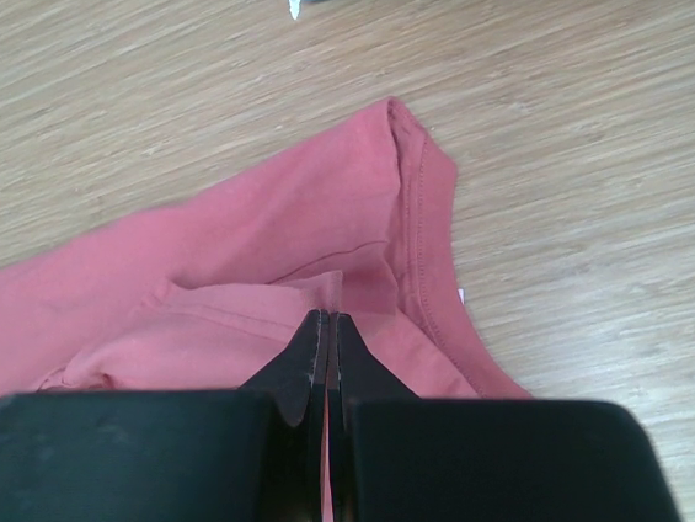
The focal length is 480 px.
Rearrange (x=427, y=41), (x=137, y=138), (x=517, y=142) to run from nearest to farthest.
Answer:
(x=517, y=142), (x=427, y=41), (x=137, y=138)

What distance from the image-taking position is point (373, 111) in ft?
0.98

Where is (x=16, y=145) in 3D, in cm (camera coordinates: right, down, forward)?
(-27.2, -9.5, 38.8)

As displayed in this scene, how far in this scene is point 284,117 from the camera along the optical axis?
33.1 centimetres

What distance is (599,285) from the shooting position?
269 mm

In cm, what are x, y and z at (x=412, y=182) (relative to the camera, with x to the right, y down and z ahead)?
(4.0, -4.8, 29.7)

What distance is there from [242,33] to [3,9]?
239 mm

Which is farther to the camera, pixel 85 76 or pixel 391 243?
pixel 85 76

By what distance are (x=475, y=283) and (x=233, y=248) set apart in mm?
155

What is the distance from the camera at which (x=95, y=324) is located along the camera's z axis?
34.0 cm

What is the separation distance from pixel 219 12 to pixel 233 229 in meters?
0.17

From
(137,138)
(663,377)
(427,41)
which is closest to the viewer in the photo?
(663,377)

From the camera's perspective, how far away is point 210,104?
0.35m

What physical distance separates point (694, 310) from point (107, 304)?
0.36 metres

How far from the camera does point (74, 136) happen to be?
37.4 cm

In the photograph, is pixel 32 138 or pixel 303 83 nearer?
pixel 303 83

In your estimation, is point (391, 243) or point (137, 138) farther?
point (137, 138)

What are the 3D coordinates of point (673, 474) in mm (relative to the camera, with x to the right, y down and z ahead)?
(168, 110, 248)

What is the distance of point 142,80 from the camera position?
365mm

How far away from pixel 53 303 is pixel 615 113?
399 millimetres

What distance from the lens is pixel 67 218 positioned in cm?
36.5

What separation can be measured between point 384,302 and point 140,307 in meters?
0.17

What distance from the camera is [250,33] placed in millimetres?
347
